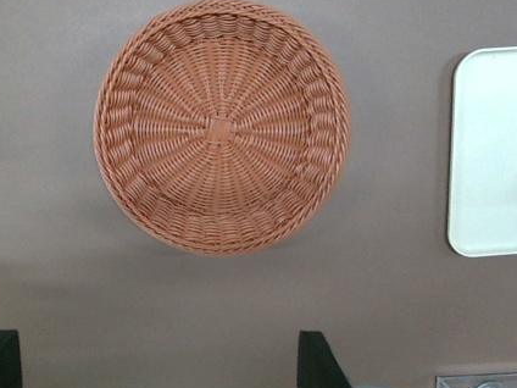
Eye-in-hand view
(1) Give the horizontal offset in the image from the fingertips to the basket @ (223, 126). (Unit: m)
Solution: Estimate: 0.046 meters right.
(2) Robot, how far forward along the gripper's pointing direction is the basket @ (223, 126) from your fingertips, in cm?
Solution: Still 43.8 centimeters.
